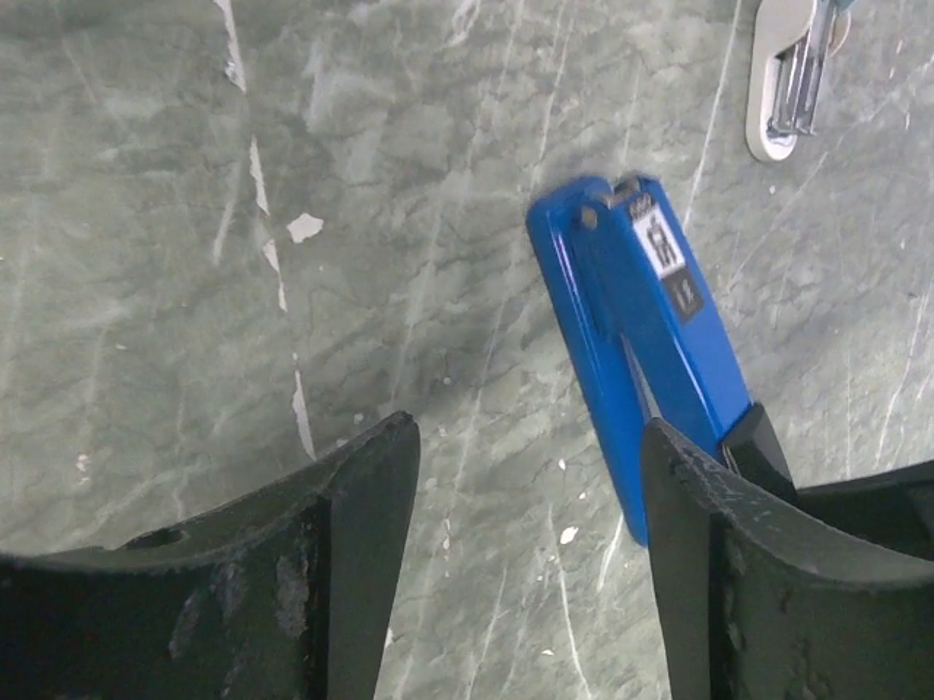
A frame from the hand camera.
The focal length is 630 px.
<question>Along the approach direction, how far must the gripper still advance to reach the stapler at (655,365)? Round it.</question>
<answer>The stapler at (655,365) is 4 cm ahead.</answer>
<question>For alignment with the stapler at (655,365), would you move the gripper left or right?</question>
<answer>Confirmed: right.</answer>
